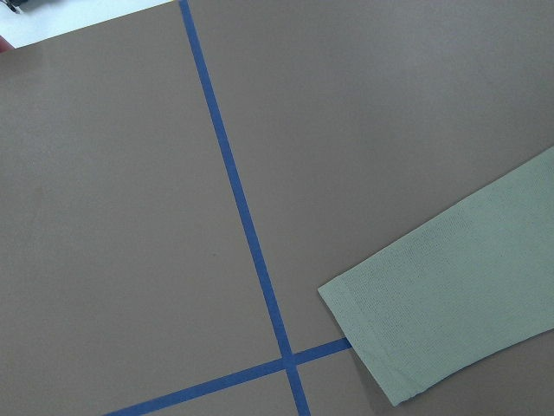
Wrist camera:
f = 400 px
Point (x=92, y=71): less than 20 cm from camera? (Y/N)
N
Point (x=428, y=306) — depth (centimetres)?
36.9 cm
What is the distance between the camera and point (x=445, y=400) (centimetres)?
35.1 cm
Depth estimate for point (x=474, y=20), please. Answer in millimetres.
431 mm
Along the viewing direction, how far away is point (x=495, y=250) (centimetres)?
37.7 cm
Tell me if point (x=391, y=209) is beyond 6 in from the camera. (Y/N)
Y
